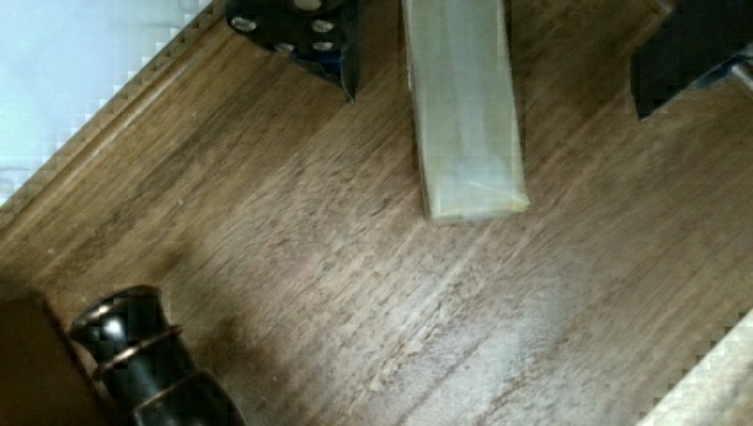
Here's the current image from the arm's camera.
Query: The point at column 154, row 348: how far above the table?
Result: 6.6 cm
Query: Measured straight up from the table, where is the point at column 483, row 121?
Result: 3.2 cm
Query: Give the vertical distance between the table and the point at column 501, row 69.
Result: 3.2 cm
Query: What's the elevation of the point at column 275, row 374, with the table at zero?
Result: 0.0 cm
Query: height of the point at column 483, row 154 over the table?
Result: 3.2 cm
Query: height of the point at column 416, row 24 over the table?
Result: 3.2 cm
